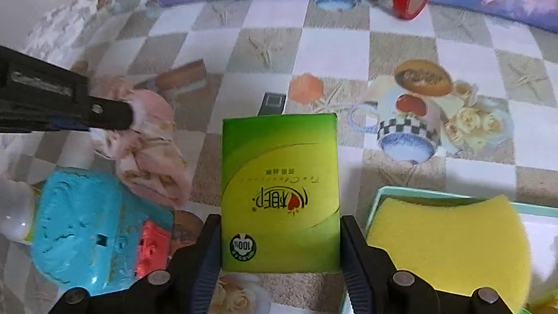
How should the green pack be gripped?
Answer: Hold it gently by its sides so it doesn't get crushed.
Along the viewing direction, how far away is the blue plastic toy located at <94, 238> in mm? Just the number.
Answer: 140
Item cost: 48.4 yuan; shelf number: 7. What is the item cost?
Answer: The item cost is 48.4 yuan.
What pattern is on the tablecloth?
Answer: It has a checkered pattern with printed cups and flowers.
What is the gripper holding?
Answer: Pack
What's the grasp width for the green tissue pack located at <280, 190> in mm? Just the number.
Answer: 45
